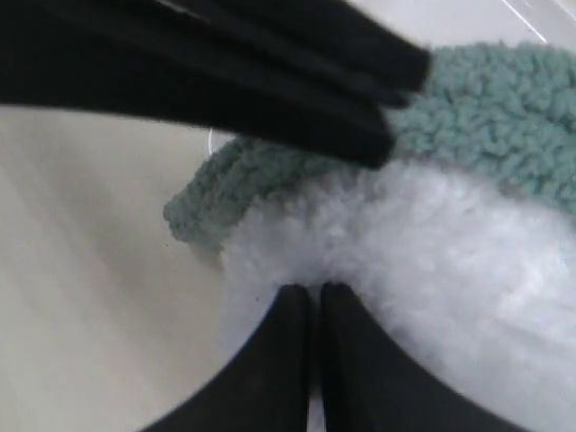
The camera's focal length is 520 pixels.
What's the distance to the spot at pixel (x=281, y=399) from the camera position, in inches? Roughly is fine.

3 in

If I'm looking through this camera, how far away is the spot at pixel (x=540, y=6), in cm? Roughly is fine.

28 cm

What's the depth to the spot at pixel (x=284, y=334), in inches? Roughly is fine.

4 in

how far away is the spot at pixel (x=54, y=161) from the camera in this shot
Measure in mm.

313 mm

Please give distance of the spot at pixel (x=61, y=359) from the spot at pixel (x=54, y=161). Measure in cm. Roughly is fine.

11 cm

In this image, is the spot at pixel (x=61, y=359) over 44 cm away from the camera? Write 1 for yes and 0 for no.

0

